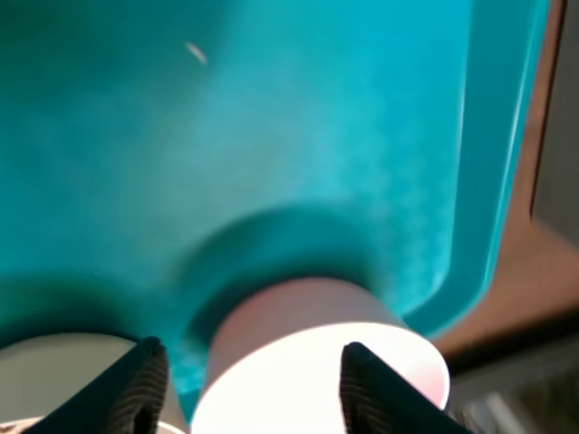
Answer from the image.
- Please tell me the depth of pixel 337,175 as seen from the camera. (in cm) Answer in a sentence.
- The distance between the lens and pixel 337,175 is 16.4 cm.
- Does pixel 151,352 fall at a range of less than 5 cm from the camera?
- no
- Pixel 397,101 to pixel 491,270, how far (cm)? Answer in a sentence.
- A straight line from pixel 397,101 to pixel 491,270 would be 11.4 cm long.
- camera to pixel 91,227 distance pls
(in cm) Answer in a sentence.
- From the lens, pixel 91,227 is about 14.6 cm away.
- Distance between pixel 151,352 and pixel 83,250 please
(in cm) Answer in a sentence.
- Pixel 151,352 and pixel 83,250 are 9.0 cm apart.
- Need the farther of pixel 491,270 and pixel 163,147 from the camera. Answer in a sentence.
- Between pixel 163,147 and pixel 491,270, the one that lies farther from the camera is pixel 491,270.
